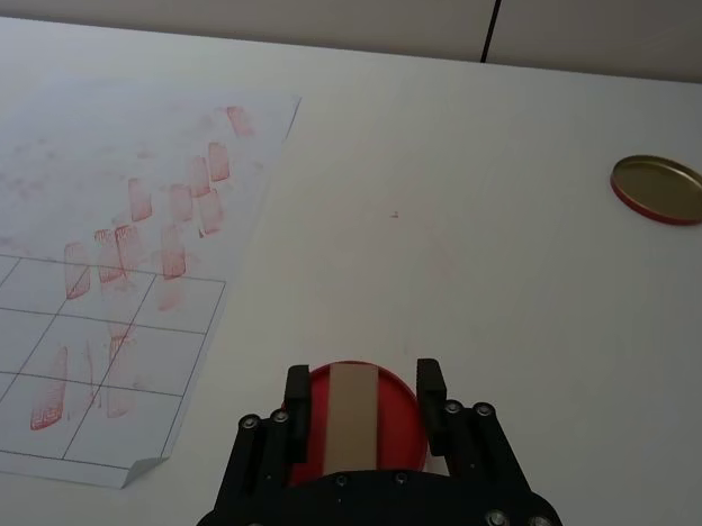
Q: Estimate how far from the lens the spot at pixel (548, 266) is. Report lengths in cm.
A: 26.3
Q: Along the viewing direction, how far away is the spot at pixel (278, 518), in cm?
A: 9.9
Q: depth of the spot at pixel (390, 330)
Report lengths in cm.
A: 23.2
Q: Compare the depth of the spot at pixel (323, 486) and the spot at pixel (356, 324). Which is farther?
A: spot at pixel (356, 324)
